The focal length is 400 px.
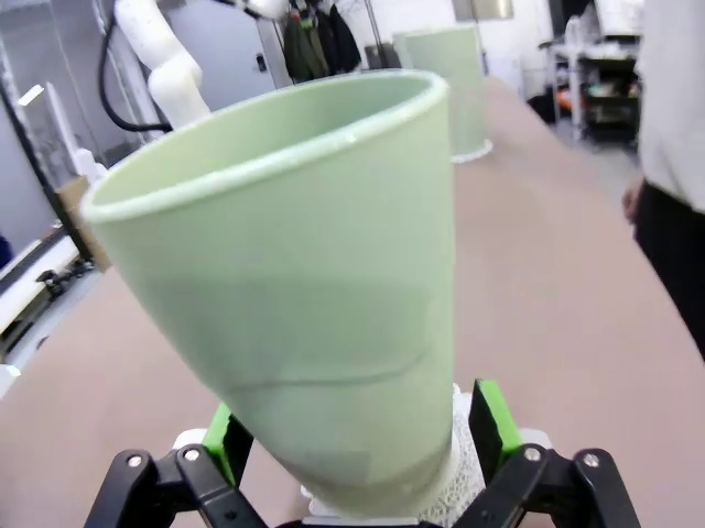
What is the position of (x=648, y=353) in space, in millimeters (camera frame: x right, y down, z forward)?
(163, 44, 176)

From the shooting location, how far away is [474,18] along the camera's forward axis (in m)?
3.356

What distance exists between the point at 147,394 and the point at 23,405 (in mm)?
177

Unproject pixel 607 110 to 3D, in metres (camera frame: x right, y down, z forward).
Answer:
(1.953, -1.265, 2.445)

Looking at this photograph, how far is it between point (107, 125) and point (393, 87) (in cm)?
397.0

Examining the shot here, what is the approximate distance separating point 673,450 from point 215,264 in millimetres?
201

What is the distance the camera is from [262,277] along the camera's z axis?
5.5 cm

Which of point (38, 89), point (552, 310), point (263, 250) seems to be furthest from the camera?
point (38, 89)

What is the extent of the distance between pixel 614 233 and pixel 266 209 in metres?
0.307

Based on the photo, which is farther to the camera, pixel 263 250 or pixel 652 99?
pixel 652 99

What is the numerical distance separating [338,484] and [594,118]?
3.317m

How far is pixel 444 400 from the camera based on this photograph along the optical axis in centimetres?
10.1

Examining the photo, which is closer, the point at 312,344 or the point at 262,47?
the point at 312,344

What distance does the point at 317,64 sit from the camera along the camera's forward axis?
12.146 feet

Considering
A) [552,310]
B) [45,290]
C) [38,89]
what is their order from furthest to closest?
[38,89] > [45,290] > [552,310]

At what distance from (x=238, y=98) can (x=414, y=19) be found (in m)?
2.120

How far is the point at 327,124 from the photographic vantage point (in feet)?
0.334

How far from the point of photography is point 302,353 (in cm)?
6.6

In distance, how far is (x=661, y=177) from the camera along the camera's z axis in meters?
0.425

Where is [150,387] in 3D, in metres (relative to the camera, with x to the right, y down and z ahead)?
(-0.150, 0.084, 0.261)

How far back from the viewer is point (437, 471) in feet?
0.400

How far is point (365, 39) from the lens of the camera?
3.642m

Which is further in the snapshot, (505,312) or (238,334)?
(505,312)
